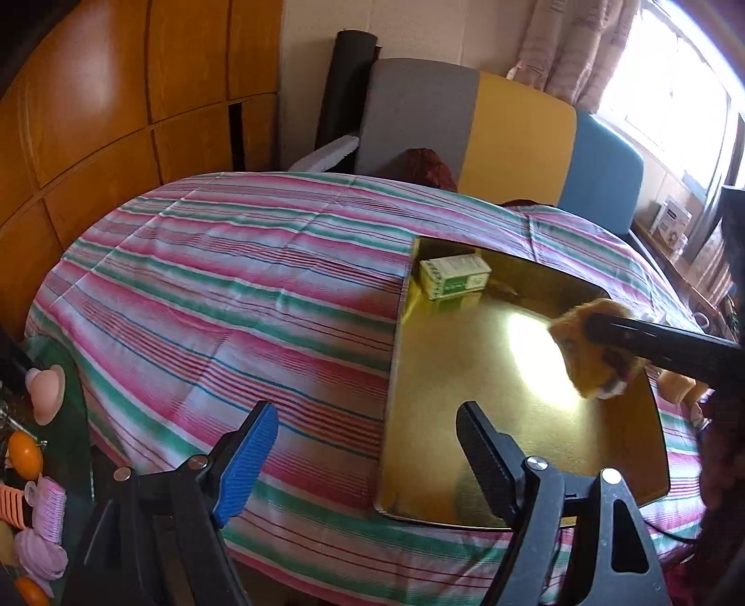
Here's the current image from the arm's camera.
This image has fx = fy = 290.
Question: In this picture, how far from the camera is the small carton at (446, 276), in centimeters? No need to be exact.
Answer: 28 cm

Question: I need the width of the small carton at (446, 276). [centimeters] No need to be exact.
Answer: 4 cm

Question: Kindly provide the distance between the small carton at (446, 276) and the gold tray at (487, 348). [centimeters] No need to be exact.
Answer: 8 cm

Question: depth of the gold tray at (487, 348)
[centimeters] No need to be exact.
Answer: 27 cm

